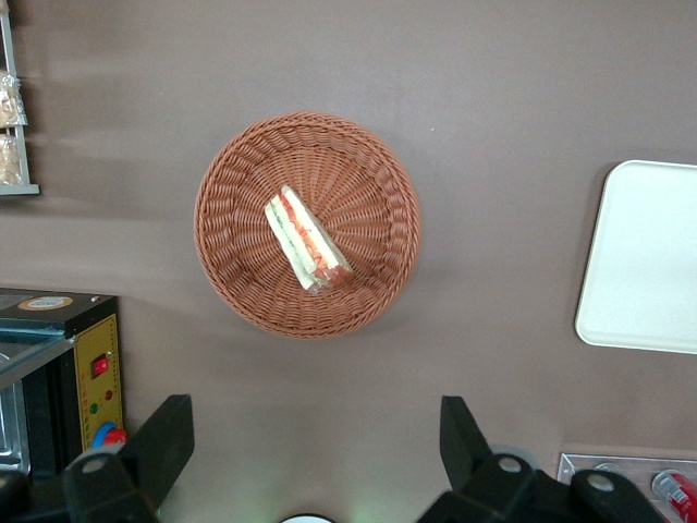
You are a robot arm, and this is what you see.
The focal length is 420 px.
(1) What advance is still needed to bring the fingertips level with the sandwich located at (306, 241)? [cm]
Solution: around 35.1 centimetres
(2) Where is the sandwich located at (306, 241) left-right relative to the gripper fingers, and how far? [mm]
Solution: 39 millimetres left
